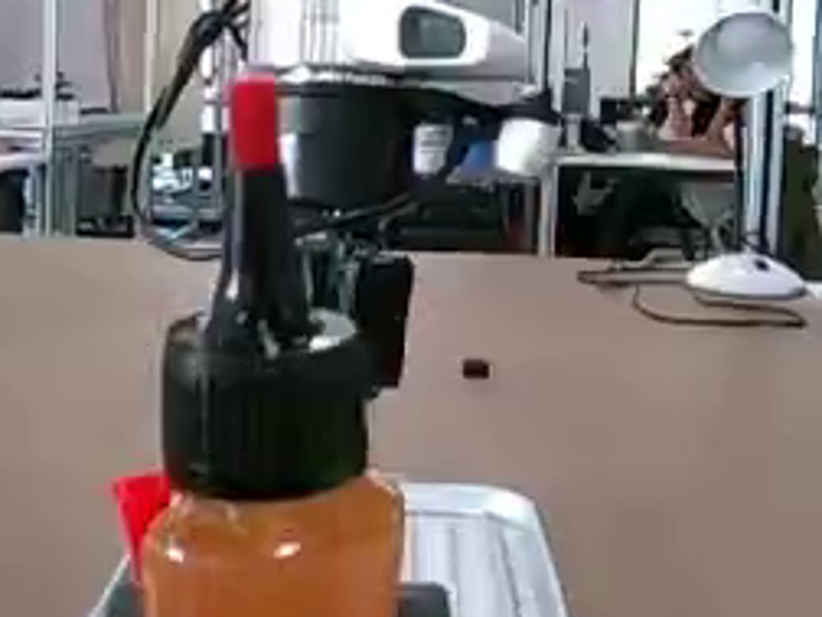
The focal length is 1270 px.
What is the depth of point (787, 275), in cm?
147.0
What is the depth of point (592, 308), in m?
1.343
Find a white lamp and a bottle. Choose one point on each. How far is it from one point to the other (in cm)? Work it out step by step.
White lamp: at (748, 44), depth ≈ 140.7 cm
Bottle: at (269, 563), depth ≈ 12.1 cm
Offset across the image ≈ 48.9 cm
Depth offset = 140.7 − 12.1 = 128.6 cm
Straight-line distance = √(offset across the image² + depth offset²) = √(48.9² + 128.6²) = 137.6 cm
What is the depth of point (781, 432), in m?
0.888
